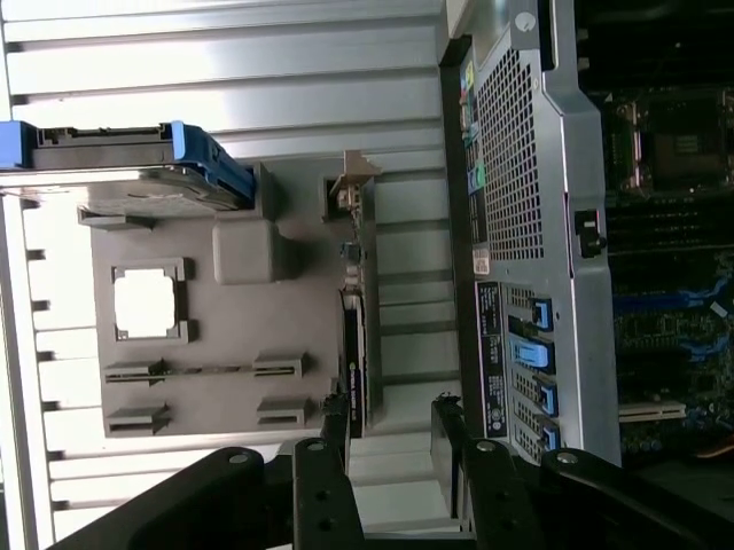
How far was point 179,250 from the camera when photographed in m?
0.345

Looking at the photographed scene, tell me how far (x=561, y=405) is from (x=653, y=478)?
183 millimetres

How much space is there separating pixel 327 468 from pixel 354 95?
1.028ft

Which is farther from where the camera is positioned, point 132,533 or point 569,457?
point 569,457

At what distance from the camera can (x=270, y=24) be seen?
347 mm

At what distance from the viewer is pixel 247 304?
13.64 inches

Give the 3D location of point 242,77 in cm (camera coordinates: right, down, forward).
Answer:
(-9.6, -15.8, 34.8)

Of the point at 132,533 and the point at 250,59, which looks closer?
the point at 132,533

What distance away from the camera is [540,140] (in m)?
0.204

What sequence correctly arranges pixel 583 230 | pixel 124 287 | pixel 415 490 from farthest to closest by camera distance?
pixel 415 490 > pixel 124 287 > pixel 583 230

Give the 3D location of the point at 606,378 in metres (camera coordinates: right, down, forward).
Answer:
(0.100, 0.041, 0.187)

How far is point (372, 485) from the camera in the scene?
36.1 cm

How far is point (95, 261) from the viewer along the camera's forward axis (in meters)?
0.343

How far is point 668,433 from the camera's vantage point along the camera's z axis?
13.25 inches

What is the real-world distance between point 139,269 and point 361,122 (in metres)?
0.202

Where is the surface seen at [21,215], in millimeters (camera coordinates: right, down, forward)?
(-269, -50, 348)

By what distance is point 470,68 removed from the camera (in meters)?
0.305

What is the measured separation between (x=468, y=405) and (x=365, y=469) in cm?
9.8

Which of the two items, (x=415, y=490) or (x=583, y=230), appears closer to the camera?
(x=583, y=230)

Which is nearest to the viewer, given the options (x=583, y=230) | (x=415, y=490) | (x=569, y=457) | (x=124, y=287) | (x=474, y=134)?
(x=569, y=457)

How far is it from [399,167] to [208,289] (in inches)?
6.89

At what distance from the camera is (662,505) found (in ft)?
0.272
